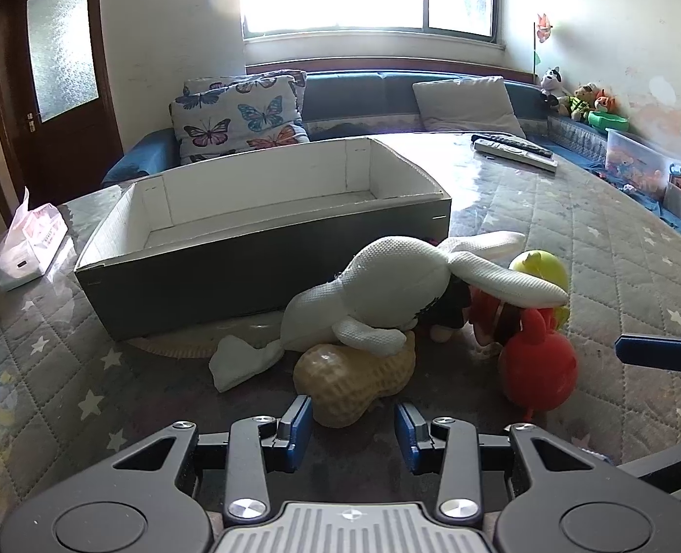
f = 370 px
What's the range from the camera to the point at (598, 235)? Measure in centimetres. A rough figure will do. approximately 36 cm
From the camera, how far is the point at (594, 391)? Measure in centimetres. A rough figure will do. approximately 19 cm
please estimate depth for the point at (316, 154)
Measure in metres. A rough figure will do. approximately 0.40 m
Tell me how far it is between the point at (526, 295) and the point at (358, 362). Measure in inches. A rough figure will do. approximately 4 in
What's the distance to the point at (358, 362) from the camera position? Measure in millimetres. approximately 176 mm
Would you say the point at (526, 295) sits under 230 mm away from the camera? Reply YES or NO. YES
